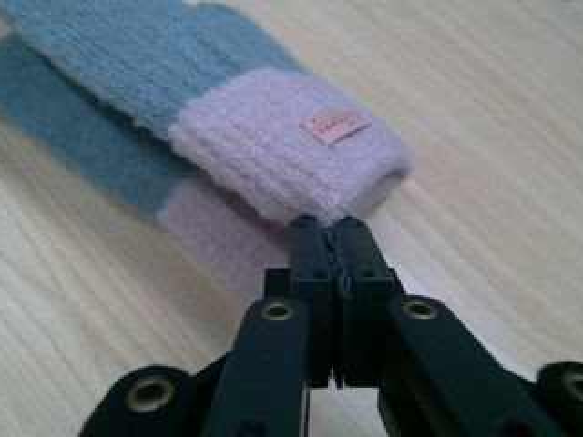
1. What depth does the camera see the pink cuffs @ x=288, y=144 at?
Roughly 12 centimeters
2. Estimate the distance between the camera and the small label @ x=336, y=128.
Roughly 13 centimeters
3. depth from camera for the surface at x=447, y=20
Roughly 25 centimeters
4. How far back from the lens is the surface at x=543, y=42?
Roughly 27 centimeters
